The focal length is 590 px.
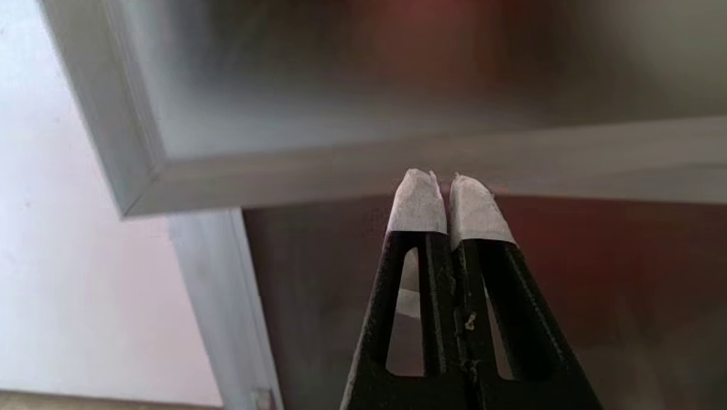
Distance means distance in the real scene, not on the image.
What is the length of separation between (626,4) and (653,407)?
0.483 m

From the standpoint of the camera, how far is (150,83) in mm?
301

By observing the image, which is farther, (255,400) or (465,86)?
(255,400)

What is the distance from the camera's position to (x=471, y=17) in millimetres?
293

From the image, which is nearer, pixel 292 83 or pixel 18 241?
pixel 292 83

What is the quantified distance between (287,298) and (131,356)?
0.595m

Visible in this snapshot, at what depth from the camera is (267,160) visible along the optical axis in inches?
13.18

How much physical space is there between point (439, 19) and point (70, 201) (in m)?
0.700

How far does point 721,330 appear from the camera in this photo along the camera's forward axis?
52.9cm

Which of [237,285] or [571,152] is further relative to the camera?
[237,285]

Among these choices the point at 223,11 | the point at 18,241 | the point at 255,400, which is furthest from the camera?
the point at 18,241

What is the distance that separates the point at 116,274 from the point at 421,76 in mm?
743

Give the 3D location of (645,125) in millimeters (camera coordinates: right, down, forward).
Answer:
(166, -47, 341)

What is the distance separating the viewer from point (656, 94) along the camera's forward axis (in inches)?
12.96

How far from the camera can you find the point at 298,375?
0.655 metres

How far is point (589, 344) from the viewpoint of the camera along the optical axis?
56.5cm

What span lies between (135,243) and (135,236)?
16 millimetres

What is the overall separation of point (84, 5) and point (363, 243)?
0.305 metres

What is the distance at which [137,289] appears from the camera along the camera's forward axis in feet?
3.046

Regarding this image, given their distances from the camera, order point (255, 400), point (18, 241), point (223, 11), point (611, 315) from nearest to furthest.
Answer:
point (223, 11) < point (611, 315) < point (255, 400) < point (18, 241)

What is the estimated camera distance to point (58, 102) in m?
0.734

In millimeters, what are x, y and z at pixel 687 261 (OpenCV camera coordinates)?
(273, 48, 484)

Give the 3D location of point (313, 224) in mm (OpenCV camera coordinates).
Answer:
(-42, 17, 514)
